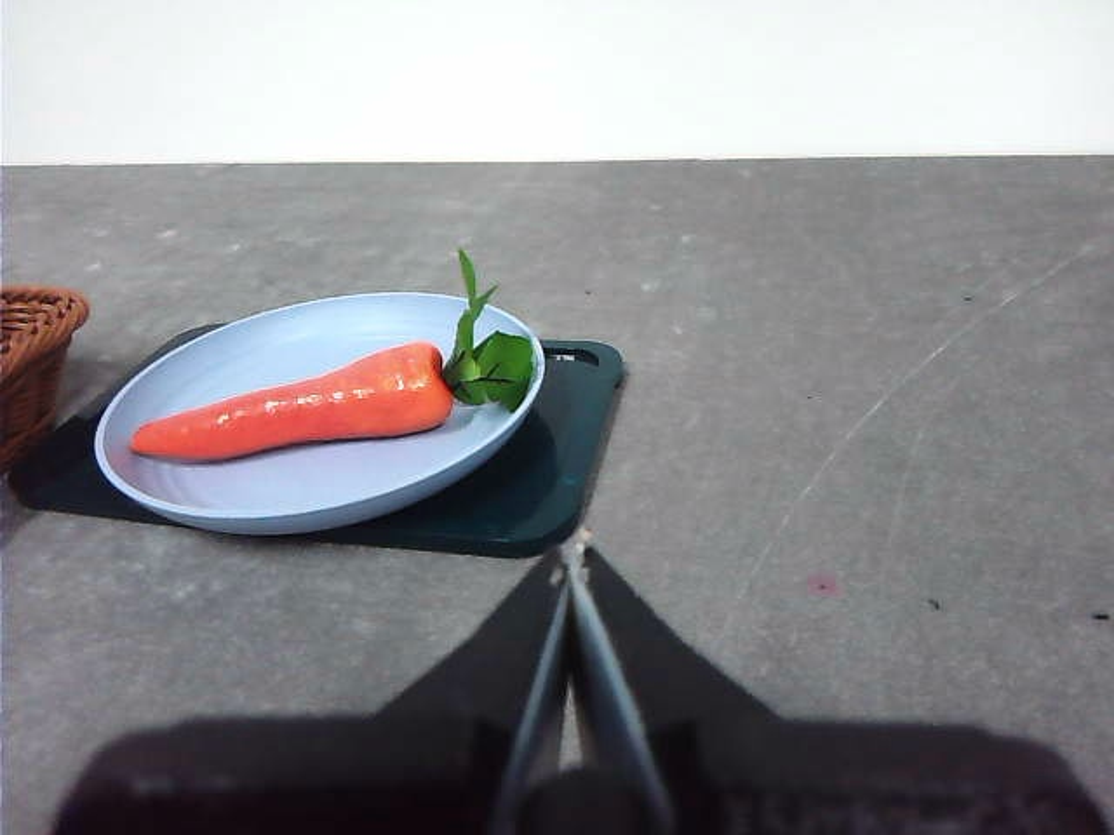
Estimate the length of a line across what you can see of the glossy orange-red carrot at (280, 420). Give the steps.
Real size ≈ 13.0 cm
Edge pixels: (149, 453), (443, 380)
Size in the image = √((443 − 149)² + (453 − 380)²) = 303 px
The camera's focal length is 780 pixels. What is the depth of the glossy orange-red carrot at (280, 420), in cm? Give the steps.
Distance from the camera = focal length × real size ÷ size in the image = 780 × 13.0 ÷ 303 = 33.5 cm
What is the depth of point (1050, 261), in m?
0.490
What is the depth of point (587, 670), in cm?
10.7
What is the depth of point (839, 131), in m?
0.687
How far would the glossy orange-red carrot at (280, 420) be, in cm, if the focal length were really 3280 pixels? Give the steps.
Distance from the camera = focal length × real size ÷ size in the image = 3280 × 13.0 ÷ 303 = 140.7 cm
